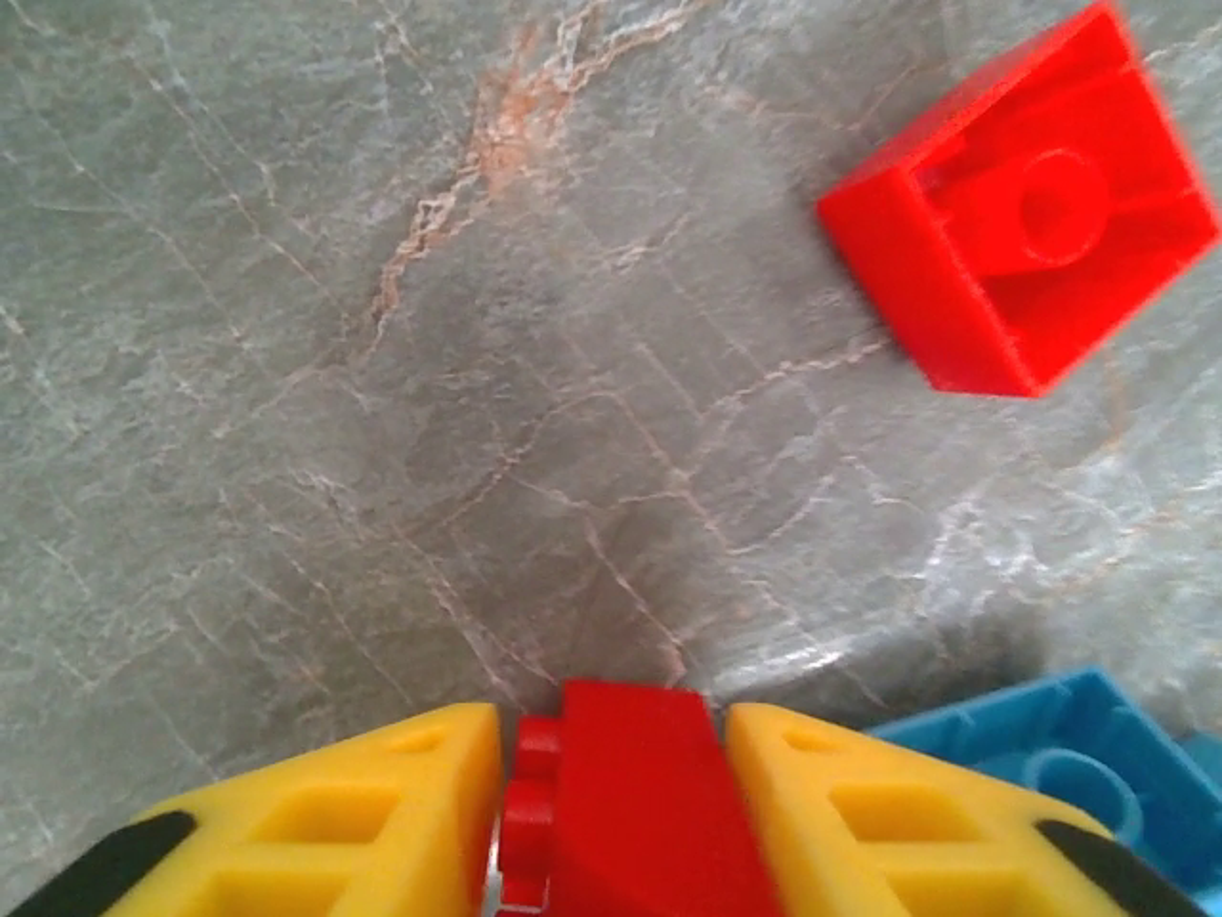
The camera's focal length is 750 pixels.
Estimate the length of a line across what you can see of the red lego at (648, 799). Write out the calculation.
Real size: about 2.6 cm
Edge pixels: (506, 799), (741, 799)
Size in pixels = 741 - 506 = 235 px
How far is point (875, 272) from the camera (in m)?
0.10
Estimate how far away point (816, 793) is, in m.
0.07
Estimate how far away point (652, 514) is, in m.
0.10
